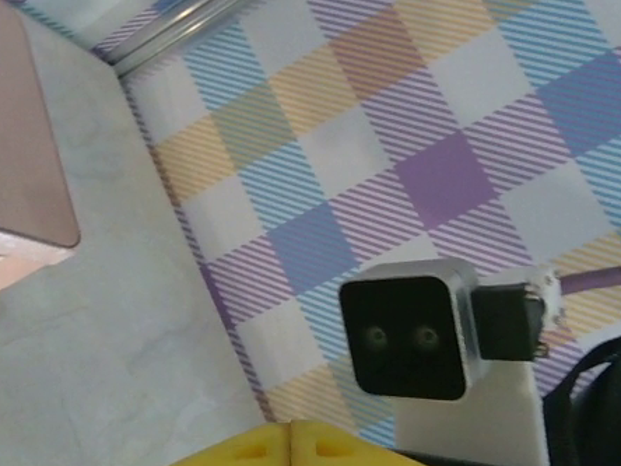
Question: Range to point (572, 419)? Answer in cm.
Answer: The camera is 22.3 centimetres from point (572, 419).

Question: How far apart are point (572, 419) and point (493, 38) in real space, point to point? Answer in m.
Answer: About 0.529 metres.

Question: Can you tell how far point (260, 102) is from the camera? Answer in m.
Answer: Depth: 0.706 metres.

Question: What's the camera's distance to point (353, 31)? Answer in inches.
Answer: The depth is 26.9 inches.

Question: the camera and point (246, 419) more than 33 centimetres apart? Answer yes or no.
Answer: yes

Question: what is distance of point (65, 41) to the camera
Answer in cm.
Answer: About 59.4 centimetres from the camera.

